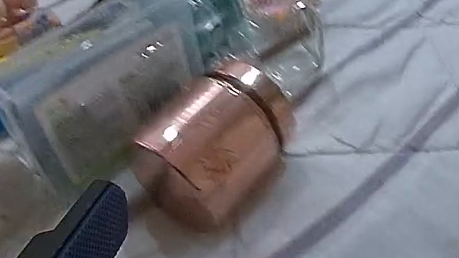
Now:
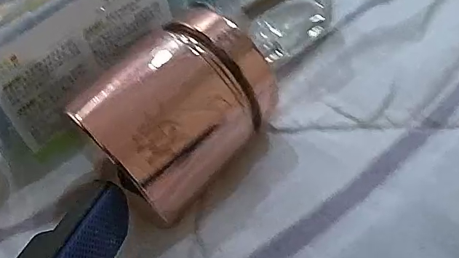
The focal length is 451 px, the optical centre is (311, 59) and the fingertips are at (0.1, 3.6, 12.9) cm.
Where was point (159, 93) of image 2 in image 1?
[215, 126]
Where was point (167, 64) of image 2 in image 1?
[217, 103]
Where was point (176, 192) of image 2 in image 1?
[224, 203]
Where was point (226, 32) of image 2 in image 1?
[255, 78]
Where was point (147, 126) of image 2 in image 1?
[208, 151]
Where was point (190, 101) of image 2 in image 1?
[237, 132]
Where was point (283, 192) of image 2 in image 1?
[301, 201]
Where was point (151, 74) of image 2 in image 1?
[206, 111]
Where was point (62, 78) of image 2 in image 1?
[102, 119]
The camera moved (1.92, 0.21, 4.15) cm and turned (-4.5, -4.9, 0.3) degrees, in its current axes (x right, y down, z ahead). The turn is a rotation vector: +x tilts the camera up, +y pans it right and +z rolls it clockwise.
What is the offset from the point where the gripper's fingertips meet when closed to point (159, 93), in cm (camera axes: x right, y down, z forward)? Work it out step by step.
Match in image 1: (215, 126)
Lens distortion: small
With the camera's turn undone = (215, 126) rotated by (4.5, 4.9, -0.3) degrees = (256, 90)
Shift in x = 256 - 159 = 97 px
Pixels from centre = 256 - 311 = -55 px
Depth = (focal length × move right - pixels from centre × move ahead) / shift = (451 × 1.92 - (-55) × 4.15) / 97 = (865.92 - (-228.25)) / 97 = 1094.17 / 97 = 11.3 cm
Right of the camera = (x - centre x) × depth / focal length = (159 - 311) × 11.3 / 451 = -3.8 cm
Down from the camera = (y - centre y) × depth / focal length = (93 - 59) × 11.3 / 451 = 0.9 cm
From the fingertips = (right, down, depth) - fingertips = (-3.8, 0.9, 11.3) - (0.1, 3.6, 12.9) = (-3.9, -2.7, -1.6) cm
Between the fingers? no
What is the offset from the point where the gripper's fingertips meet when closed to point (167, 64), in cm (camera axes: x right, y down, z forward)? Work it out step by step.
Match in image 1: (217, 103)
Lens distortion: small
With the camera's turn undone = (217, 103) rotated by (4.5, 4.9, -0.3) degrees = (257, 67)
Shift in x = 257 - 167 = 90 px
Pixels from centre = 257 - 311 = -54 px
Depth = (focal length × move right - pixels from centre × move ahead) / shift = (451 × 1.92 - (-54) × 4.15) / 90 = (865.92 - (-224.1)) / 90 = 1090.02 / 90 = 12.1 cm
Right of the camera = (x - centre x) × depth / focal length = (167 - 311) × 12.1 / 451 = -3.9 cm
Down from the camera = (y - centre y) × depth / focal length = (64 - 59) × 12.1 / 451 = 0.1 cm
From the fingertips = (right, down, depth) - fingertips = (-3.9, 0.1, 12.1) - (0.1, 3.6, 12.9) = (-4.0, -3.5, -0.8) cm
Between the fingers? no
